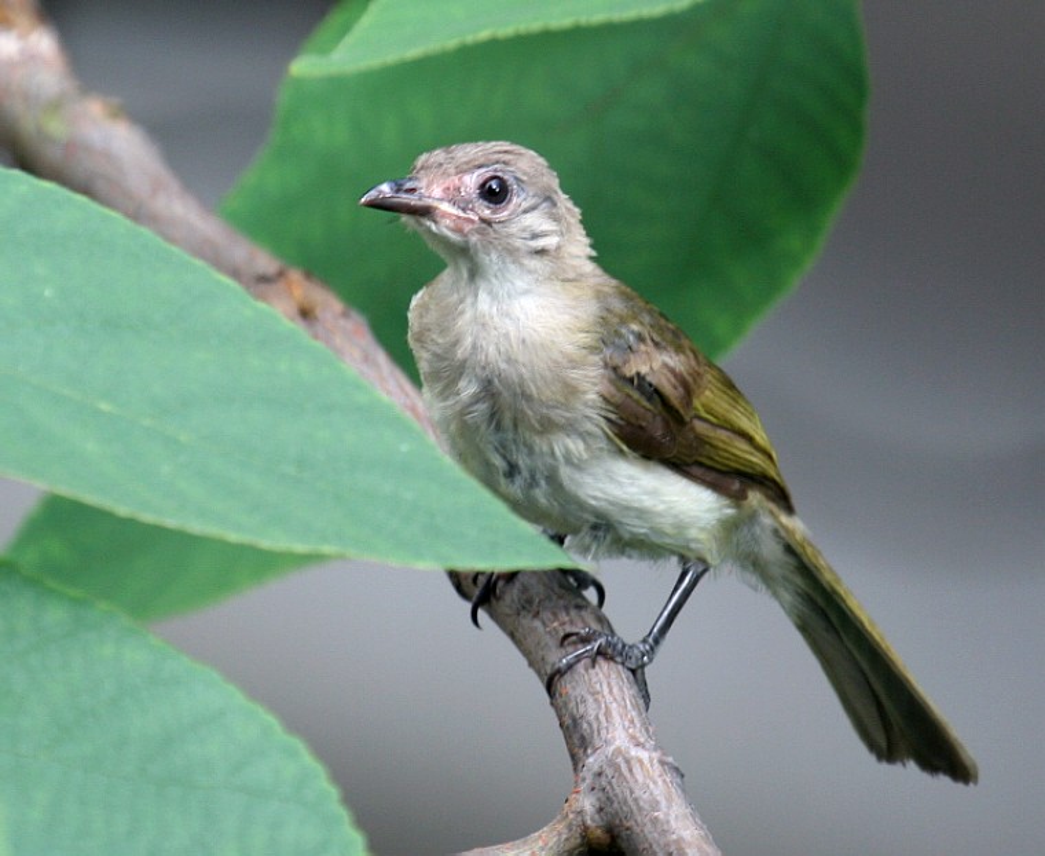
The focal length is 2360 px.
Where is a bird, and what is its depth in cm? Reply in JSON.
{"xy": [624, 428], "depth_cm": 45.1}
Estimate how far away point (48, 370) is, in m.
0.272
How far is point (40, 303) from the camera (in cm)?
27.8
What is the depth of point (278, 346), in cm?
27.7
